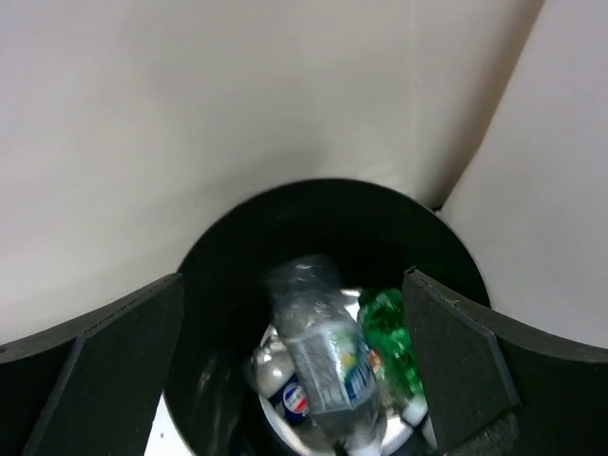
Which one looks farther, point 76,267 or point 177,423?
point 76,267

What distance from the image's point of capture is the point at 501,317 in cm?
9.5

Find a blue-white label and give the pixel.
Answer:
(328, 365)

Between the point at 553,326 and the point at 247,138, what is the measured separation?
38.4cm

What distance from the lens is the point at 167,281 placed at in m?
0.132

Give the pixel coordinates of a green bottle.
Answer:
[391,345]

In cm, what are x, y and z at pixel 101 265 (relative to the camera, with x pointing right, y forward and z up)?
(-24.5, 44.7, -4.2)

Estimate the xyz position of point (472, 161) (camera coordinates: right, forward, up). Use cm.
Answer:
(20.7, 46.3, 8.6)

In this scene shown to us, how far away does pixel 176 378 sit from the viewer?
24.3 cm

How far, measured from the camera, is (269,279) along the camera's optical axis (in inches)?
14.49

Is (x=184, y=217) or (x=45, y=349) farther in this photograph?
(x=184, y=217)

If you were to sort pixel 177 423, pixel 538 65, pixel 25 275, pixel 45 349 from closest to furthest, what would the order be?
pixel 45 349 < pixel 177 423 < pixel 538 65 < pixel 25 275

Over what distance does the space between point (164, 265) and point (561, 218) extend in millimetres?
455

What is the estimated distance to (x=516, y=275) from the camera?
44.0cm

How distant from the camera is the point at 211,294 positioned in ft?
0.996

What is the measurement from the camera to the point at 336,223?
327 mm

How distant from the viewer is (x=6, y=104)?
0.261 metres

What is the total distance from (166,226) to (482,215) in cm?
38.4

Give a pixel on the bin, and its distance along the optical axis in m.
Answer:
[219, 286], 0.313 m

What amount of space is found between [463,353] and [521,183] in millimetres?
365
